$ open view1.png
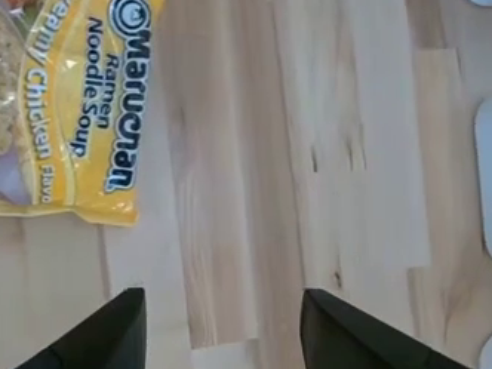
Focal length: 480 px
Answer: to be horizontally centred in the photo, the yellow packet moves right.
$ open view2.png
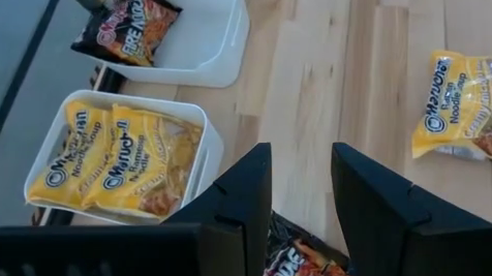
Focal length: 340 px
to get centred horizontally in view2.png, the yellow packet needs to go left.
